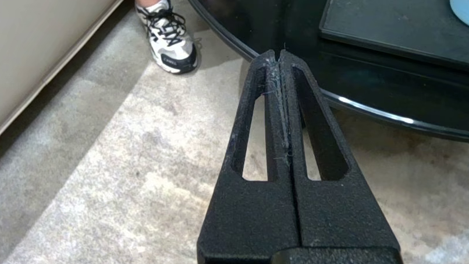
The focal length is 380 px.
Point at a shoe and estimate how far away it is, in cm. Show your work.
Location: (173, 45)
Edges: (156, 3), (181, 73)
Span in the image = √((181 - 156)² + (73 - 3)²) = 74 px
Actual span ≈ 19.7 cm
Distance = focal length · actual span / span in the image = 380 · 19.7 / 74 = 101.2 cm
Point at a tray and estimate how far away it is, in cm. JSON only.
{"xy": [387, 15], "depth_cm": 53.2}
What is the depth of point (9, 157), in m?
0.92
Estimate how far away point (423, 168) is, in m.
0.86
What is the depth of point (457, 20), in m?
0.52
